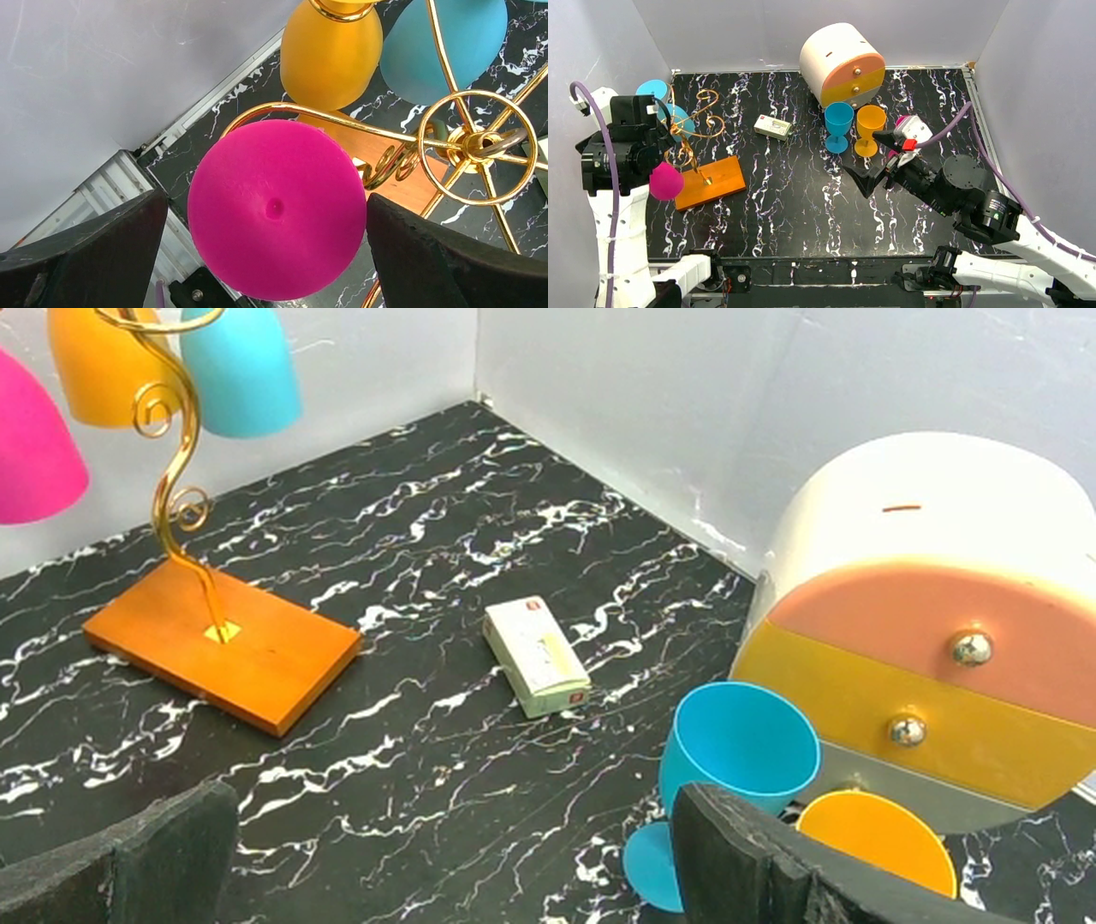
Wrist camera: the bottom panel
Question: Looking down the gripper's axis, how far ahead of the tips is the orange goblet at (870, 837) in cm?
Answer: 12.5

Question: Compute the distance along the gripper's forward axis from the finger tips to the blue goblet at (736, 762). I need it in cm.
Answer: 19.5

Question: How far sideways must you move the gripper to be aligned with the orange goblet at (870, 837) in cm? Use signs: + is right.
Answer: 22.4

